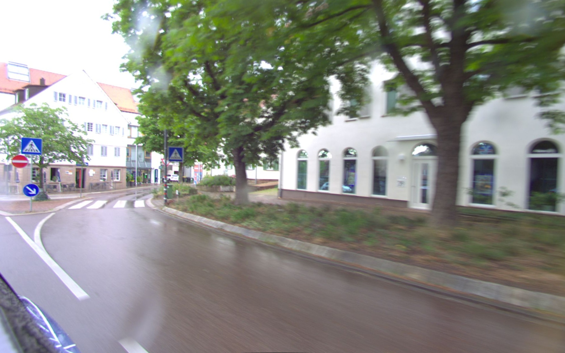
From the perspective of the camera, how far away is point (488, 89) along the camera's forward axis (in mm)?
5817

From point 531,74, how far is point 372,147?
35.0 feet

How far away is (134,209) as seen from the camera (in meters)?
15.4

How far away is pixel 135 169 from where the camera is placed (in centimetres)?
4660

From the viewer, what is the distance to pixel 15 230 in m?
8.59

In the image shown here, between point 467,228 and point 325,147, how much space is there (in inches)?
444

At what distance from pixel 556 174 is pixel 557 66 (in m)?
8.22

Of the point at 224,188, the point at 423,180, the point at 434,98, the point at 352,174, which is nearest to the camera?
the point at 434,98

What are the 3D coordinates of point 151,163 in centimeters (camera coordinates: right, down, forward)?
(-2149, -194, 4961)

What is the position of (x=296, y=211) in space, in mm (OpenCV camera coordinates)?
(606, 1149, 9594)

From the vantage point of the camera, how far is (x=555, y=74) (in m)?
3.71

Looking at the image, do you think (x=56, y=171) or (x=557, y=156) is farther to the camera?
(x=56, y=171)

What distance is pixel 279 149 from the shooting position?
1189cm

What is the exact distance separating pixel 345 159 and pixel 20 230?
44.0 feet

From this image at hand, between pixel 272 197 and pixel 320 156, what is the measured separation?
532 centimetres

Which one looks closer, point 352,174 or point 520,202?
point 520,202

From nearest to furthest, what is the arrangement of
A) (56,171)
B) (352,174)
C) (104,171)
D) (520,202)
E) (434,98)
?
(434,98), (520,202), (352,174), (56,171), (104,171)

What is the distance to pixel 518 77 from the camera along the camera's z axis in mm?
4053

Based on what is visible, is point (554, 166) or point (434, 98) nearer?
point (434, 98)

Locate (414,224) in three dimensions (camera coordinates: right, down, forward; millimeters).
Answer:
(3091, 1066, 6654)

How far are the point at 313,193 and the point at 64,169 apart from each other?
2914 centimetres

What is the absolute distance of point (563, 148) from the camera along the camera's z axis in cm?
943

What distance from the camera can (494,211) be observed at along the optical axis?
915cm
